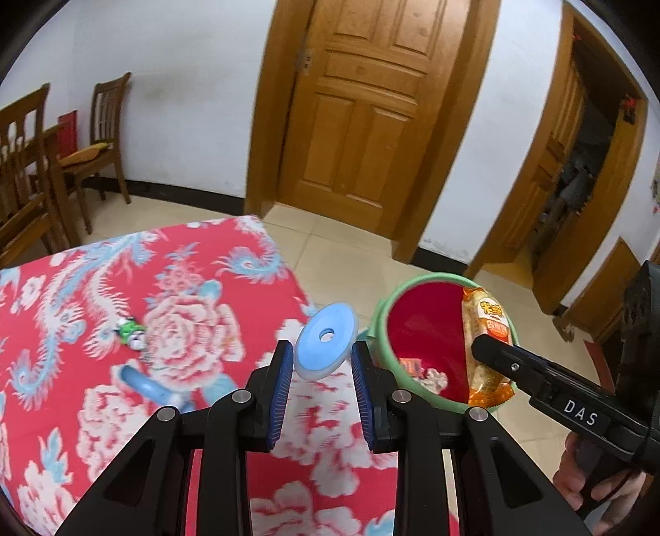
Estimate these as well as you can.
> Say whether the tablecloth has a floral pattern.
Yes, the tablecloth has a floral pattern.
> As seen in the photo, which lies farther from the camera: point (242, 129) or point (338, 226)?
Point (338, 226).
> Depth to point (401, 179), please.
131.3 cm.
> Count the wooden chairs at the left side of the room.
Two chairs.
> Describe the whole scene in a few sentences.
A gripper with two dark jaws reaches into a tiled room with white walls, wooden doors and wooden chairs. A table with a red floral cloth holds a few small items, including a blue cylindrical object. A hand-held device marked DAS holds a shiny orange and yellow packet over a green-rimmed bin.
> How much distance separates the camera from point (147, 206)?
133.9 cm.
